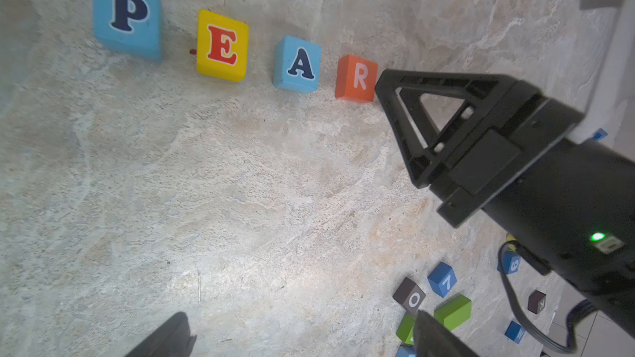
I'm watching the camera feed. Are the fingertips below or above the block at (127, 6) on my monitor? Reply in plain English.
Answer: The fingertips appear below the block at (127, 6) in the image.
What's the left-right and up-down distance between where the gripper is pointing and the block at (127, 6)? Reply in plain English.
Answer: Move 8.9 cm to the left and 11.0 cm up.
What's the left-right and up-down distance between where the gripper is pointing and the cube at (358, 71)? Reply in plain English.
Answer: Move 4.4 cm to the right and 8.0 cm up.
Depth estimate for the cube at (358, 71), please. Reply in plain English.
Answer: 18.8 cm, roughly.
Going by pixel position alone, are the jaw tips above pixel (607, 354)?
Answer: Yes.
